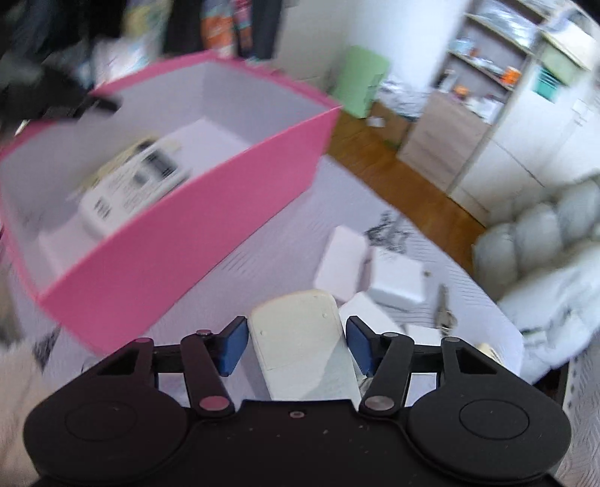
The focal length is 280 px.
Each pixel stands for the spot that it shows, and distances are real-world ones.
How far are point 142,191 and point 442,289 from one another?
0.334m

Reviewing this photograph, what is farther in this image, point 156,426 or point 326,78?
point 326,78

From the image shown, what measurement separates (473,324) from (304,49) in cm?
198.1

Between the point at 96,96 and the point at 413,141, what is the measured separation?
76.38 inches

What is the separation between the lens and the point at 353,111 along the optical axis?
210.5 centimetres

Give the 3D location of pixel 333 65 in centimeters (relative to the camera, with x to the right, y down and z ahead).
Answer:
(31.4, -164.5, 192.6)

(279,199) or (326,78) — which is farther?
(326,78)

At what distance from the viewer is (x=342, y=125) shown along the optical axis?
75.98 inches

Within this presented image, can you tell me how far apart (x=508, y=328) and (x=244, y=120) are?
0.448 meters

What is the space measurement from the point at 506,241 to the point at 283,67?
5.465ft

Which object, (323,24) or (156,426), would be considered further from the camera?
(323,24)

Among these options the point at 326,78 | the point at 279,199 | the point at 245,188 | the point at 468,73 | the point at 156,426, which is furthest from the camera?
the point at 326,78

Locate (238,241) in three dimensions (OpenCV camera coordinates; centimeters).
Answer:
(-5.3, -1.8, 25.4)

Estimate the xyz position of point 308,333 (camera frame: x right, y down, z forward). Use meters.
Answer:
(0.005, 0.033, 0.125)

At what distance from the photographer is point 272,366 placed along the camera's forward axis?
119 millimetres

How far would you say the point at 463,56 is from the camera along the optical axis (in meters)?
1.134

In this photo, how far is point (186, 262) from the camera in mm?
198

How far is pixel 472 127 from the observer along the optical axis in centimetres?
134.2

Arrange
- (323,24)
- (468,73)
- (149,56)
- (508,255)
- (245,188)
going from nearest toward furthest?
(245,188) → (149,56) → (508,255) → (468,73) → (323,24)

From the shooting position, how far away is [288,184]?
264mm

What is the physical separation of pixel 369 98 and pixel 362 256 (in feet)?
7.142

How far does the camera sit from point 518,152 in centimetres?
119.8

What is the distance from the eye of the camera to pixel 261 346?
12.2 centimetres
